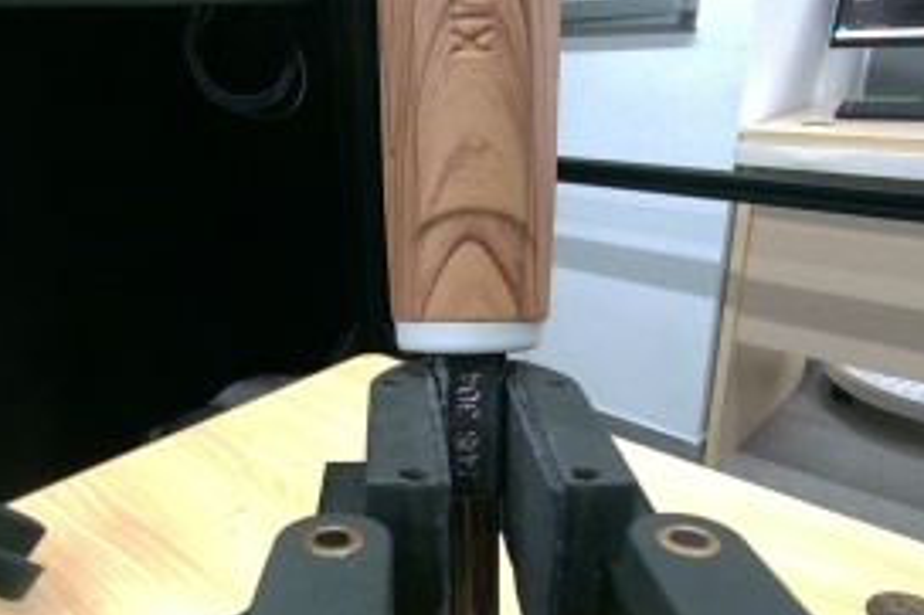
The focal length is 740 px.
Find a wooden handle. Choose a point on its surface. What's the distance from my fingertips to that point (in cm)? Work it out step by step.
Where the fingertips would meet: pixel (464, 433), depth: about 11.2 cm
Wooden handle: pixel (470, 28), depth: about 9.6 cm
Ahead = object depth - fingertip depth = 9.6 - 11.2 = -1.6 cm
Right of the fingertips: about 0.0 cm
Down from the fingertips: about -5.4 cm
Straight-line distance = sqrt(ahead^2 + right^2 + down^2) = sqrt((-1.6)^2 + 0.0^2 + (-5.4)^2) = 5.6 cm
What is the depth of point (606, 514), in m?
0.078
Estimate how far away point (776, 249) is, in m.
1.382
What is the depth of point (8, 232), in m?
1.338
